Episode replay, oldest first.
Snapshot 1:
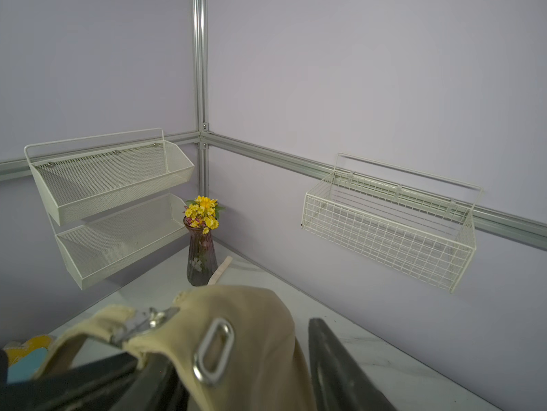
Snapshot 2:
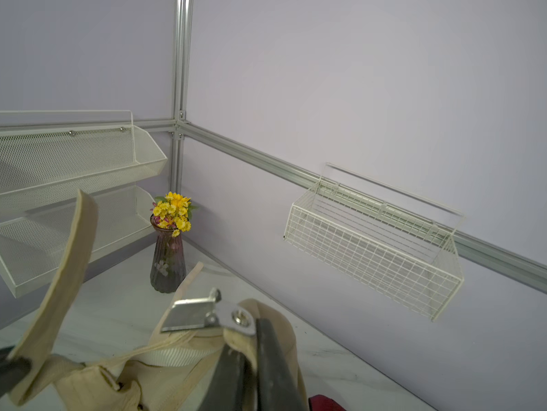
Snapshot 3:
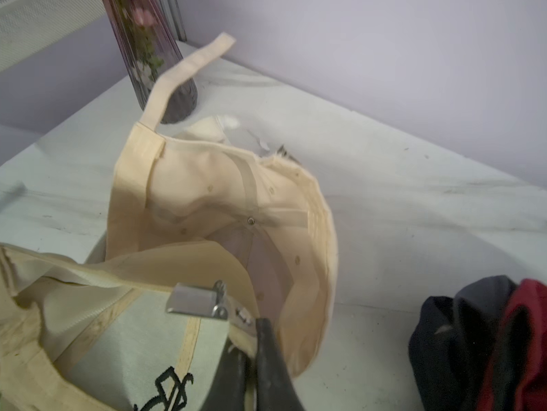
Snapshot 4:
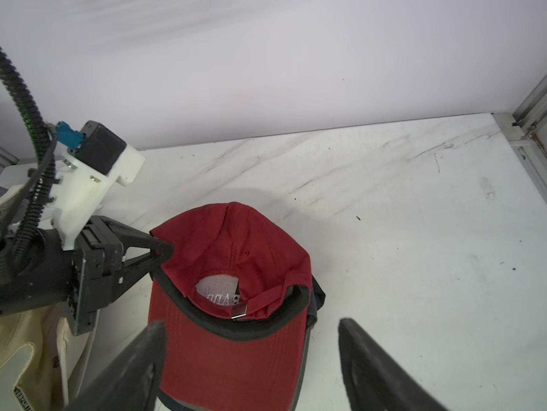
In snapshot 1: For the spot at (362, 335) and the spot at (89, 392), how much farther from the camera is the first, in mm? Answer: 599 mm
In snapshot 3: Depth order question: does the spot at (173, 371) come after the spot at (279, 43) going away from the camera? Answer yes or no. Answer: No
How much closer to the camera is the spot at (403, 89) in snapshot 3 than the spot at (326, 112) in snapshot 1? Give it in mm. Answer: 194 mm
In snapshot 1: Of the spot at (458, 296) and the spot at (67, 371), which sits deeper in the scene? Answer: The spot at (458, 296)
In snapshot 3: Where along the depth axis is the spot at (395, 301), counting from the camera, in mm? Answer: 267 mm
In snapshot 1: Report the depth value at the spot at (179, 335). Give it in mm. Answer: 71 mm
